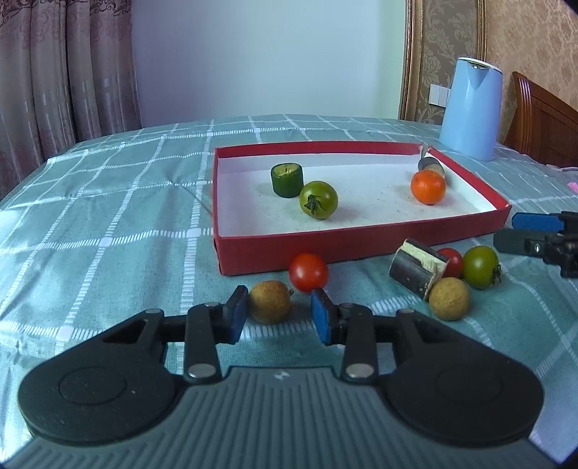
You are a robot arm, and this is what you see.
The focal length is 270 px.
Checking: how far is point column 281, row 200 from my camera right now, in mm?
273mm
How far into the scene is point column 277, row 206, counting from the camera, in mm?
262mm
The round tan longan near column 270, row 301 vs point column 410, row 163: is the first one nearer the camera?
yes
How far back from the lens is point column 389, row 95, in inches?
40.0in
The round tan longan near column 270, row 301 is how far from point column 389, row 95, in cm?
117.5cm
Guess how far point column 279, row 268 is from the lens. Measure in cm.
18.7cm
